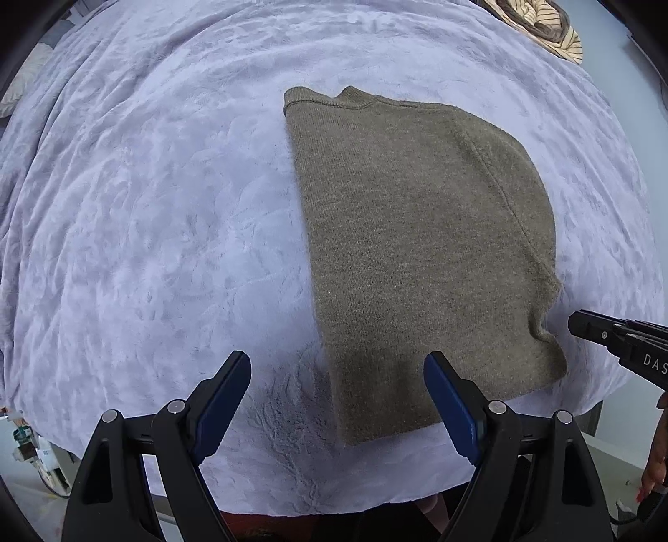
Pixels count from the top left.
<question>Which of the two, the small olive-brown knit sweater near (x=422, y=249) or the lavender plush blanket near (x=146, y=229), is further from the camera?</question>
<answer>lavender plush blanket</answer>
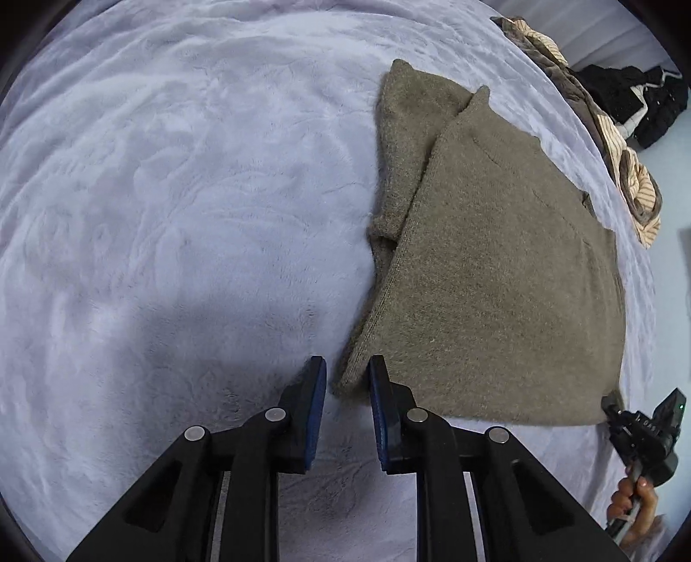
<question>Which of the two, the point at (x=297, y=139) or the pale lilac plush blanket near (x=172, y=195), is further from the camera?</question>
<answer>point at (x=297, y=139)</answer>
